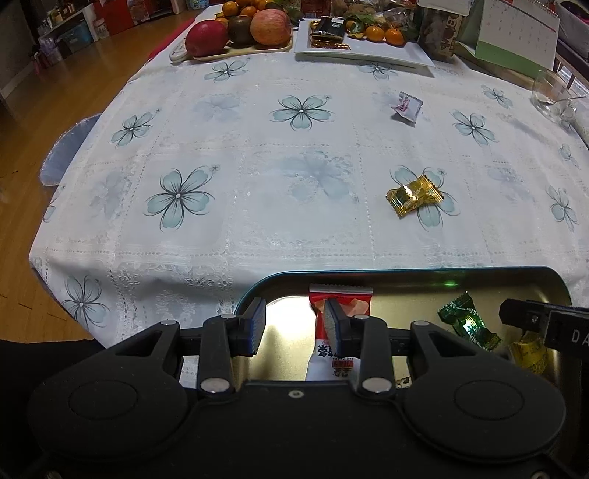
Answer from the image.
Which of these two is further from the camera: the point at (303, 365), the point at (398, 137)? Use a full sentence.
Out of the point at (303, 365) and the point at (398, 137), the one further from the camera is the point at (398, 137).
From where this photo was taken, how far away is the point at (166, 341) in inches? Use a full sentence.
From where the picture was taken, the point at (166, 341) is about 3.1 in away.
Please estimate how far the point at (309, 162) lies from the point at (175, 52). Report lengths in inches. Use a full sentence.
A straight line from the point at (309, 162) to the point at (175, 52) would be 15.7 in long.
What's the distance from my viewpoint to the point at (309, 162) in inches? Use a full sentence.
The point at (309, 162) has a depth from the camera of 11.1 in.
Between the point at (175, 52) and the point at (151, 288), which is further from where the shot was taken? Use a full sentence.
Checking the point at (151, 288) against the point at (175, 52), the farther from the camera turns out to be the point at (175, 52).
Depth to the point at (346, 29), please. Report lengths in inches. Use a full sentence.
The picture puts the point at (346, 29) at a depth of 17.9 in.
